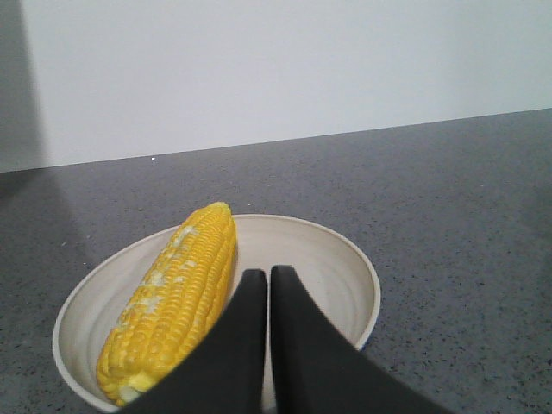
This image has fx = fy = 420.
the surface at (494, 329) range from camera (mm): 237
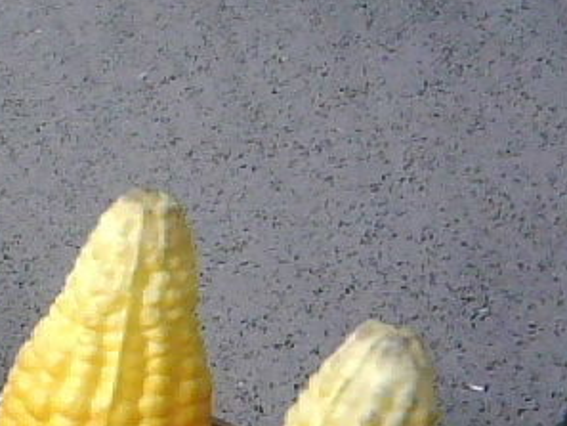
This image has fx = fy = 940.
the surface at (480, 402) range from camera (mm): 324
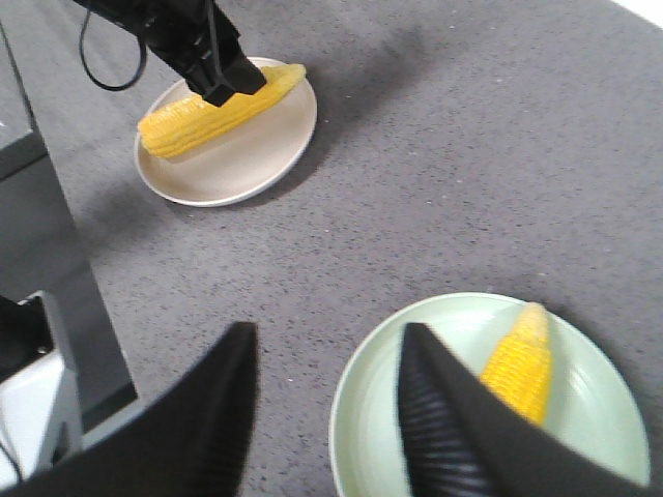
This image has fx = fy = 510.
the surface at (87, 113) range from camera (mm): 600
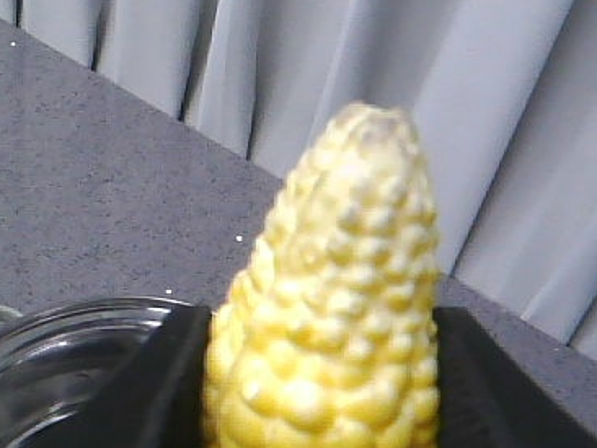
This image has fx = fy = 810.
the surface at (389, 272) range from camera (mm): 101
